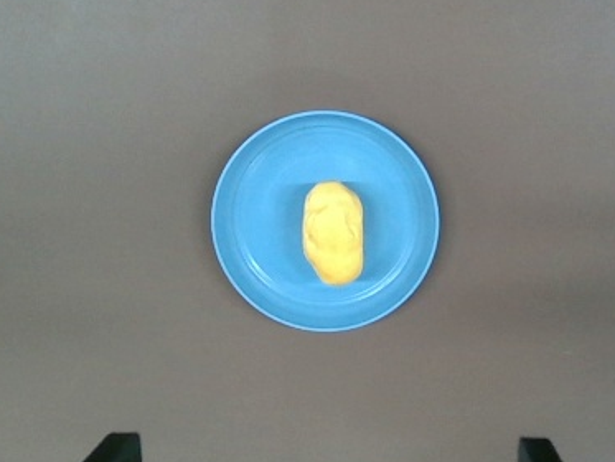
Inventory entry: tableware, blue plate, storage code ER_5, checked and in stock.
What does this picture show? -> A lumpy yellow oblong object sits on a round blue plate on a plain greyish-brown surface, with two dark gripper tips at the bottom edge.
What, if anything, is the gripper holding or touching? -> The gripper isn't holding or touching anything.
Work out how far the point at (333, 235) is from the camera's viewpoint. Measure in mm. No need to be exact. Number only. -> 527
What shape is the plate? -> The plate is round.
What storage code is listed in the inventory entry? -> The storage code is ER_5.
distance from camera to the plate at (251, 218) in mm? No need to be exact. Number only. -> 580
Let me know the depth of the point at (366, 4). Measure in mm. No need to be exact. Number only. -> 531
